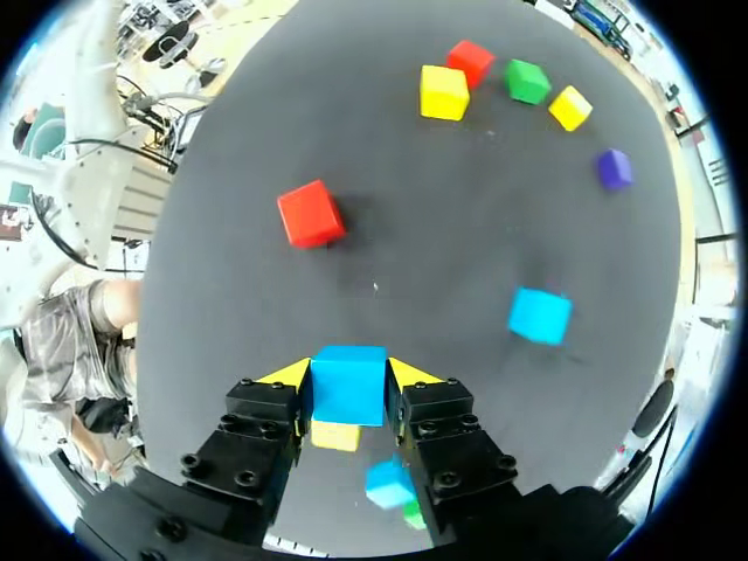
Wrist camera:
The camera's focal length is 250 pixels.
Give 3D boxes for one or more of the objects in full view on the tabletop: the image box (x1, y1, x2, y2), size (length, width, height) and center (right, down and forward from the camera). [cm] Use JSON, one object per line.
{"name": "red cube", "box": [277, 180, 346, 249], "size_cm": [3.4, 3.2, 3.0], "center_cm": [-3.5, -3.7, 14.6]}

